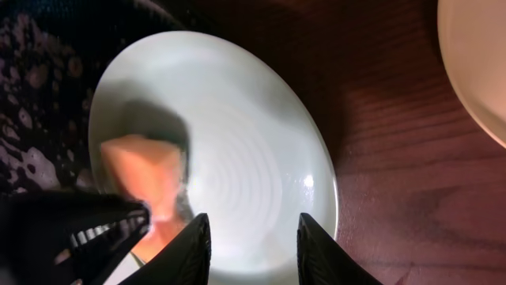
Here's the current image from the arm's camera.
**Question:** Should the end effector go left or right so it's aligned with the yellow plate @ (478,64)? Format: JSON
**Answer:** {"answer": "right"}

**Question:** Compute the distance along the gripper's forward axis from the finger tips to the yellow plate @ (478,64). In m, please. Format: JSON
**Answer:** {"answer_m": 0.063}

